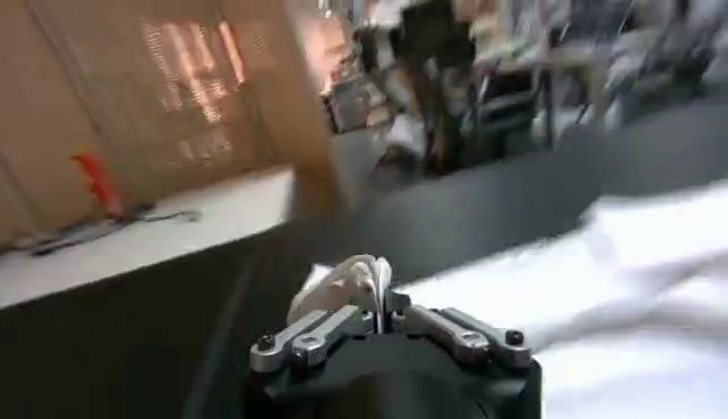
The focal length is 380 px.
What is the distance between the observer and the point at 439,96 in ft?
5.303

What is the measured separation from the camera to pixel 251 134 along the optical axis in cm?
129.1

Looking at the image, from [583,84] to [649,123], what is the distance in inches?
106.47

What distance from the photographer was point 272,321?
390 mm

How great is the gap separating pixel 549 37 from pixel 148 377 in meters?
2.550

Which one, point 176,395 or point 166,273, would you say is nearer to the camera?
point 176,395

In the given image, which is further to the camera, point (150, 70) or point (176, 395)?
point (150, 70)

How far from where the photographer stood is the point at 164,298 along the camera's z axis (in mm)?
506

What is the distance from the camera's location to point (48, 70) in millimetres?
1149

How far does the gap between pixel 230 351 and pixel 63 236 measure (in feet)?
3.247

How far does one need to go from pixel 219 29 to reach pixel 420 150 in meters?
2.455

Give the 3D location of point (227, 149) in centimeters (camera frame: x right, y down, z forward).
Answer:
(-47.5, -20.8, 129.9)

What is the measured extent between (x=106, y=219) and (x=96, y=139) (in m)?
0.332

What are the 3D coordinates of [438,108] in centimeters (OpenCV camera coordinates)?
(32.1, -43.7, 163.2)

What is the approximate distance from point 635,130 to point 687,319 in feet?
1.540

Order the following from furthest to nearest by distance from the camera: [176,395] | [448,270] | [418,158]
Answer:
1. [418,158]
2. [448,270]
3. [176,395]

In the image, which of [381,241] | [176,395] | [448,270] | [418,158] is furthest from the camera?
[418,158]

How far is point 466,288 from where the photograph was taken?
353mm

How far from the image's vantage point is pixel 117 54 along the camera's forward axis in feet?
3.814

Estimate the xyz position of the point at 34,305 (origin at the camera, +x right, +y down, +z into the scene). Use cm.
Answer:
(-54.9, 16.1, 61.8)

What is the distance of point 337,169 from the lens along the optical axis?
1077 mm

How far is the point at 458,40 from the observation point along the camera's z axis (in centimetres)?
218.0

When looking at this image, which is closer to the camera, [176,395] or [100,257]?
[176,395]
